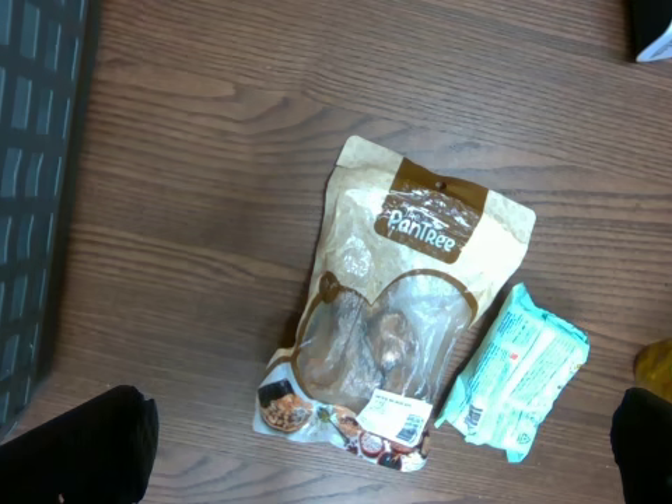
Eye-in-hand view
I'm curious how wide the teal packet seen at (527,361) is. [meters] Something like 0.070 m.
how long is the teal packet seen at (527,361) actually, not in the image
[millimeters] Approximately 116 mm.
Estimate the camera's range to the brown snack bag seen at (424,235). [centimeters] 33.7 cm or so.
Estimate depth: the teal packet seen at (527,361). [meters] About 0.339 m from the camera.
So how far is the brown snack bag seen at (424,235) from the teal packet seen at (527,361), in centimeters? 12.1 cm
